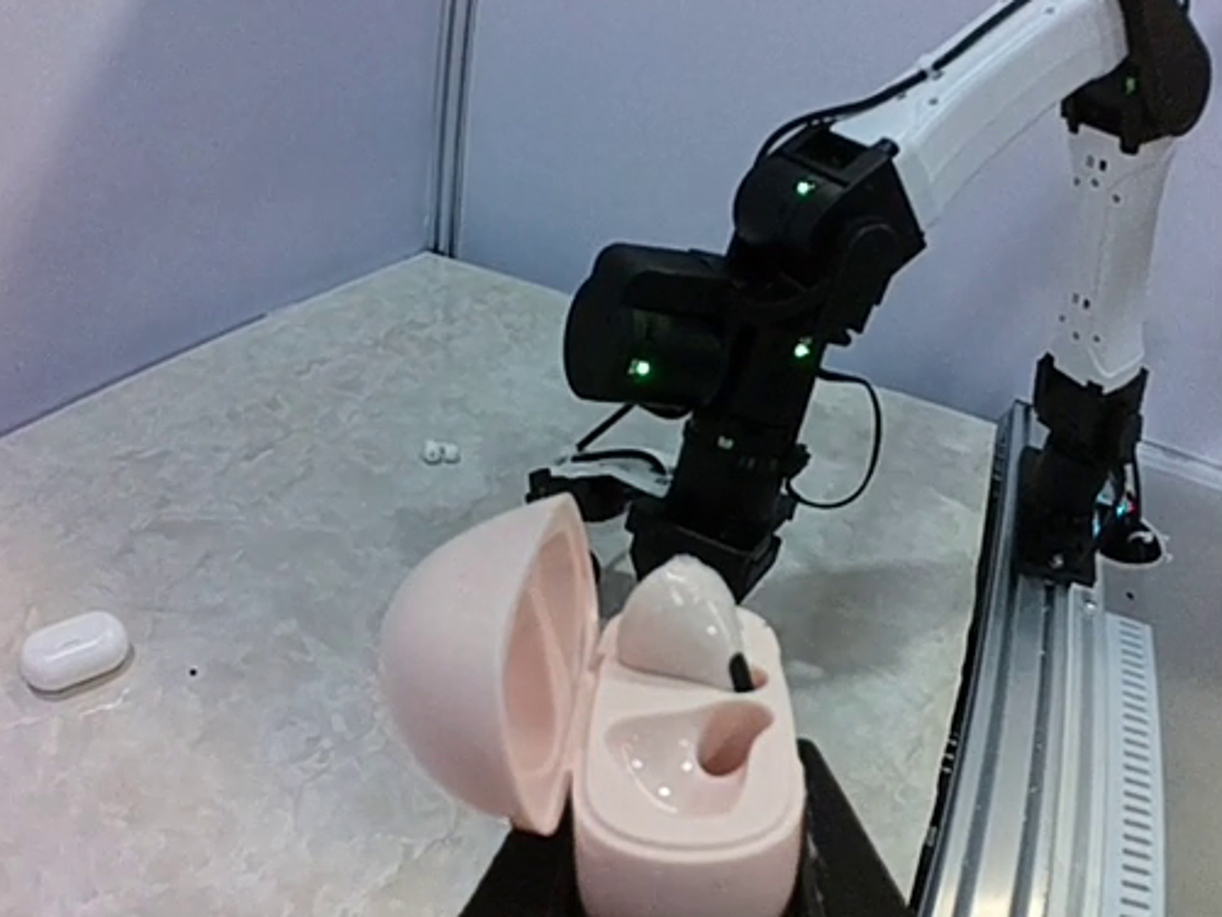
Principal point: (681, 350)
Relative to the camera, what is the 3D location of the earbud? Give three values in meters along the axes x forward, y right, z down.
(0.084, 0.000, 0.029)
